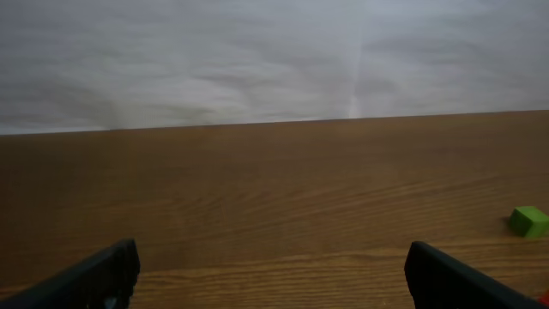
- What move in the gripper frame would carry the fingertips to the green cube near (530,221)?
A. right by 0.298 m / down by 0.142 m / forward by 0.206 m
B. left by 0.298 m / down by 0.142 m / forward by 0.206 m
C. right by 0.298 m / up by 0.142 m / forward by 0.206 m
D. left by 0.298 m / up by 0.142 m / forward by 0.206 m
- A.
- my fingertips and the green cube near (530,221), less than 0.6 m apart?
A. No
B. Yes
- B.
